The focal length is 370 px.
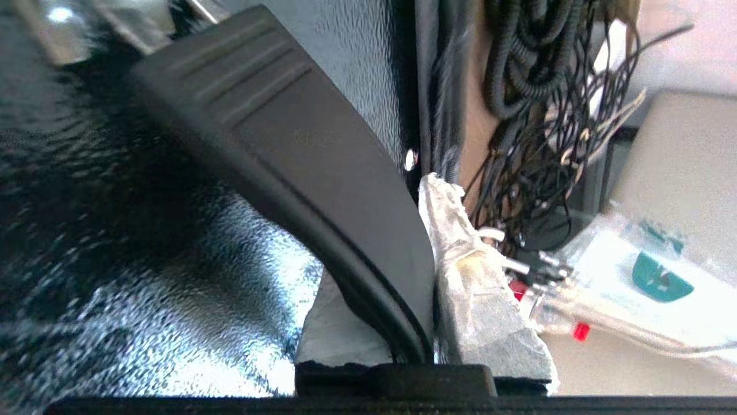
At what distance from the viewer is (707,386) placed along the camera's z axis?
0.521m

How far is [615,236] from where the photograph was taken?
524 mm

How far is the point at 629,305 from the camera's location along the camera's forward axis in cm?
51.6

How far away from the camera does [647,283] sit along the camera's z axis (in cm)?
50.6

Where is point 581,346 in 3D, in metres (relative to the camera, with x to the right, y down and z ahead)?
(0.343, 0.222, 0.613)

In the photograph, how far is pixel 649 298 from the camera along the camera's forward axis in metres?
0.506

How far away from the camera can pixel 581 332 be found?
60.5 centimetres

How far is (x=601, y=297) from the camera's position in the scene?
1.692ft

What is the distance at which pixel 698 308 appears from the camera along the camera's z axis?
49.3 centimetres

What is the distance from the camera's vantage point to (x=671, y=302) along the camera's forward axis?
500 mm
